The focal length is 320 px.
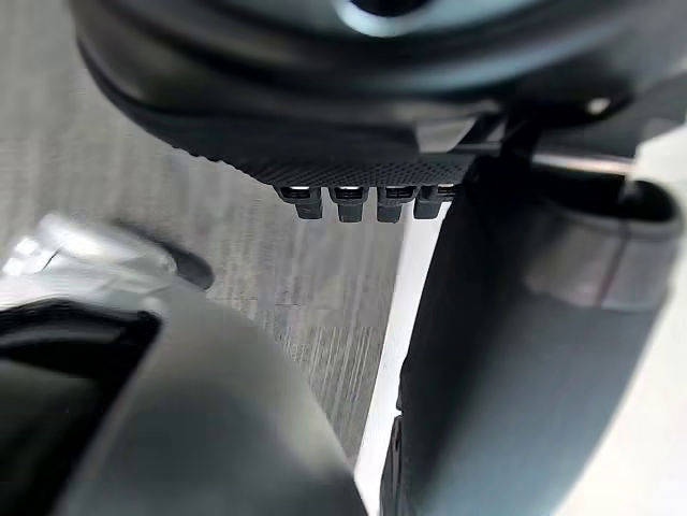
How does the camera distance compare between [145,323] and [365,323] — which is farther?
[365,323]

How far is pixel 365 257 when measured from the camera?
79.9cm

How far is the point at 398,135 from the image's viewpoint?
5.2cm

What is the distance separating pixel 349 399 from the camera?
819 mm

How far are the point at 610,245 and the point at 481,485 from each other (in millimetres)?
42

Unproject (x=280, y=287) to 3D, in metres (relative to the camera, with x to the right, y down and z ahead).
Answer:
(-0.171, 0.037, 0.693)

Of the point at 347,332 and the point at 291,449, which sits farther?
the point at 347,332

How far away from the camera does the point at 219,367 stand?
0.09 m

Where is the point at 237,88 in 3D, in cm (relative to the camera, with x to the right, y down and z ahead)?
(-1.8, -2.6, 4.6)

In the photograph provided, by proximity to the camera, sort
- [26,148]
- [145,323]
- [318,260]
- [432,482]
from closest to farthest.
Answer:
[432,482] → [145,323] → [26,148] → [318,260]

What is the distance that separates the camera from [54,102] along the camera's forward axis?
0.48 m

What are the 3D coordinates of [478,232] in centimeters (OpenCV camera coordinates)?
(1.8, -0.6, 4.8)

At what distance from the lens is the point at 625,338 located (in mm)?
42

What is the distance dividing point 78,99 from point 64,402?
0.66 meters

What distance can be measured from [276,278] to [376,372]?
0.36 metres

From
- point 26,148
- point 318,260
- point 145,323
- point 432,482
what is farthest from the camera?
point 318,260

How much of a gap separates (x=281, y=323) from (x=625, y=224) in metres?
0.71

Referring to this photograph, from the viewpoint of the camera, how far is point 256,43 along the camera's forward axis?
0.135ft

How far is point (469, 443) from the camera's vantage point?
0.166ft

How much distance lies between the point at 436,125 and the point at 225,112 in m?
0.03

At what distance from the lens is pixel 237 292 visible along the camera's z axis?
64.9 cm

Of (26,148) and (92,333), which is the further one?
(26,148)
